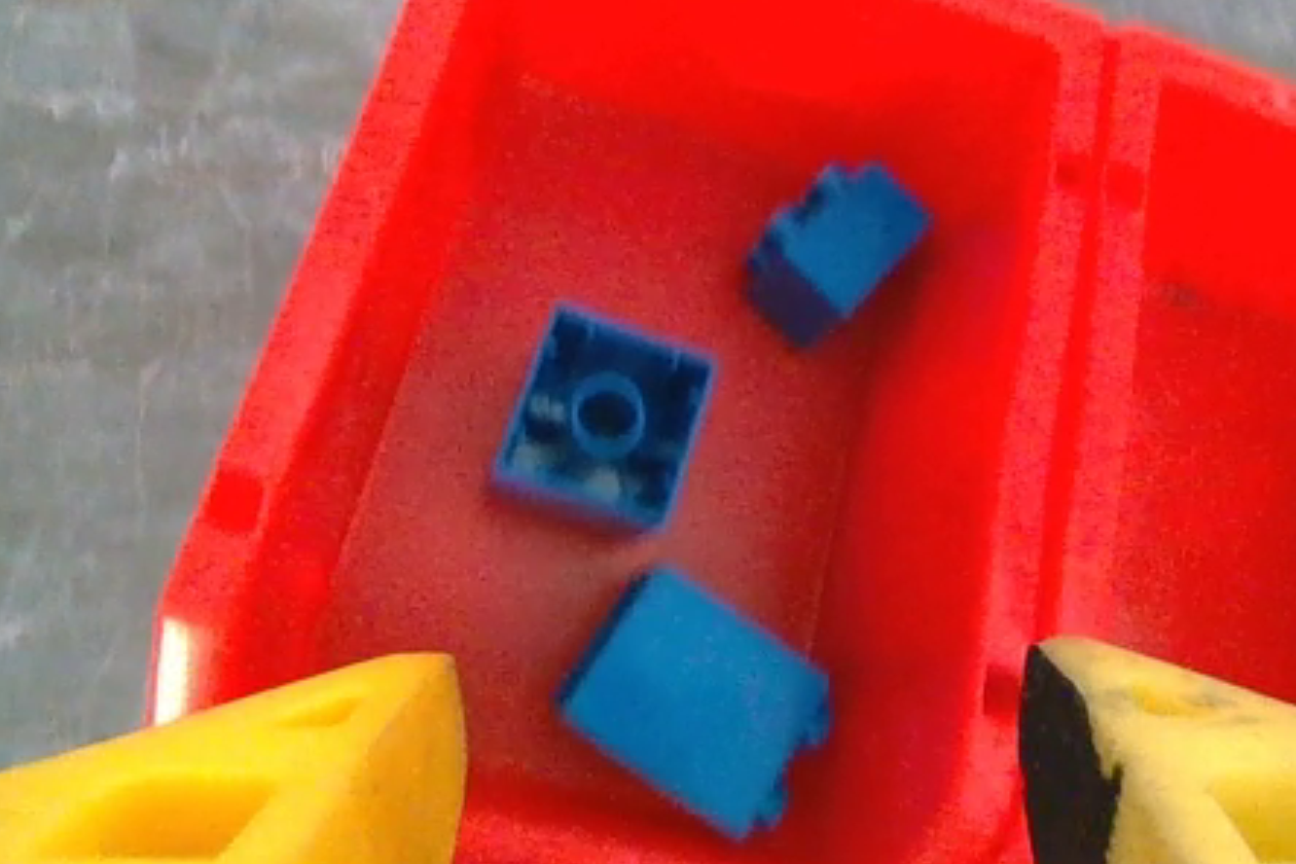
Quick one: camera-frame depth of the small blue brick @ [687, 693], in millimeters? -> Seen from the camera, the small blue brick @ [687, 693] lies at a depth of 201 millimeters.
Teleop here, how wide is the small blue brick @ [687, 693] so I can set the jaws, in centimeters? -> Width-wise, the small blue brick @ [687, 693] comes in at 4 centimeters.
